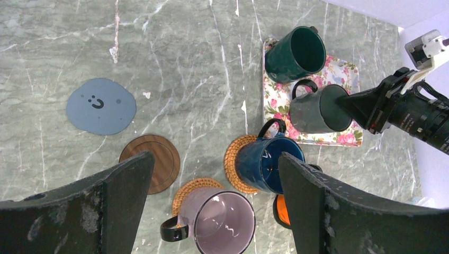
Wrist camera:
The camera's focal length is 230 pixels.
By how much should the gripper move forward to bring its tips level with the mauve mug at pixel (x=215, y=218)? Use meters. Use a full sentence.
The along-axis distance from the fingertips to the mauve mug at pixel (x=215, y=218) works out to 0.042 m.
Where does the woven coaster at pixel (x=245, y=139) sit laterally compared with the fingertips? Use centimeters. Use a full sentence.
The off-center distance of the woven coaster at pixel (x=245, y=139) from the gripper centerline is 4.4 cm to the right.
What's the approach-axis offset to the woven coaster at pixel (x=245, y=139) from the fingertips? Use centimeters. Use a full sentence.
The fingertips would come level with the woven coaster at pixel (x=245, y=139) after a forward move of 17.2 cm.
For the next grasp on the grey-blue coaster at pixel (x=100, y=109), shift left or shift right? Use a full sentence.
The grey-blue coaster at pixel (x=100, y=109) lies to the gripper's left.
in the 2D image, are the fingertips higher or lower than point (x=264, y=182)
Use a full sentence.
In the 2D image, the fingertips appear higher than point (x=264, y=182).
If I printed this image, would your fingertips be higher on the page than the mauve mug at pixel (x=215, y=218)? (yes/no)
Yes.
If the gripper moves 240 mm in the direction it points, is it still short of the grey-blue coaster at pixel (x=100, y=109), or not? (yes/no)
No.
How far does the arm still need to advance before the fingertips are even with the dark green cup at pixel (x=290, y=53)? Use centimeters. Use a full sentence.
The gripper's remaining advance to be level with the dark green cup at pixel (x=290, y=53) is 26.6 cm.
